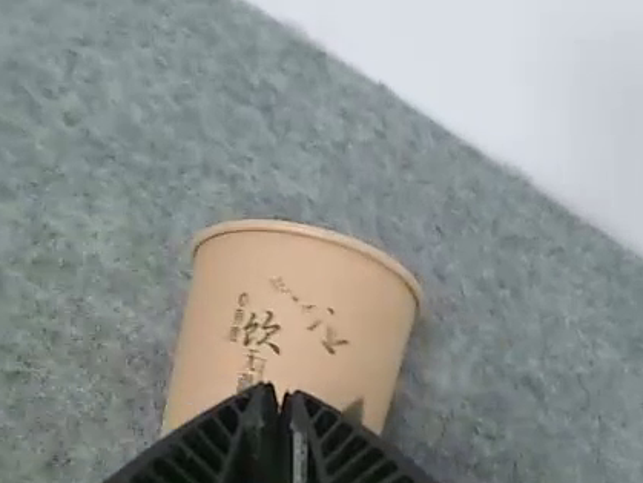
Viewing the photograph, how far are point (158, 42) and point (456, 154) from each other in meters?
0.14

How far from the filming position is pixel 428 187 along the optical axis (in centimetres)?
30.6

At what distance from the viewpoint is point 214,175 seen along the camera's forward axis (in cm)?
27.5

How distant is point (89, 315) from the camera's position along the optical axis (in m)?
0.23

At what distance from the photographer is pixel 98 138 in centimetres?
26.9

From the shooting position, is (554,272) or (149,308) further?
(554,272)

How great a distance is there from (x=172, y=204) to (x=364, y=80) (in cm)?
11.6

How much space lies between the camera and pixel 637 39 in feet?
0.84

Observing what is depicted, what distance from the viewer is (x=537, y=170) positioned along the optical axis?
1.044 ft

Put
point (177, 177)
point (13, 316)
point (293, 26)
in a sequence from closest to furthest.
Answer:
point (13, 316), point (177, 177), point (293, 26)

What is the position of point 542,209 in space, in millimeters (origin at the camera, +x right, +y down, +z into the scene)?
(102, -15, 319)

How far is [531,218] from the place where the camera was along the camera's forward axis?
1.031ft

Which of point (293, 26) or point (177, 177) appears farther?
point (293, 26)

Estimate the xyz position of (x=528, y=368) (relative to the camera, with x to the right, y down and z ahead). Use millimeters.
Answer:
(82, 51, 271)

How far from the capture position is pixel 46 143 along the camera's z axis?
262mm

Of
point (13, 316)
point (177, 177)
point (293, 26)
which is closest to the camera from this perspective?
point (13, 316)

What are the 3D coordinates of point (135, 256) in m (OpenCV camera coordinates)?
(-0.066, 0.006, 0.248)

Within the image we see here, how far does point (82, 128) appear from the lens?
0.27 meters

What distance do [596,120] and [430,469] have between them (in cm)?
15.8

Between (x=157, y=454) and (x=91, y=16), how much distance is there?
245 mm

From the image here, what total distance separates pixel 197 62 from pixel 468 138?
0.415 feet

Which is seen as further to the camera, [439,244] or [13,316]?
[439,244]
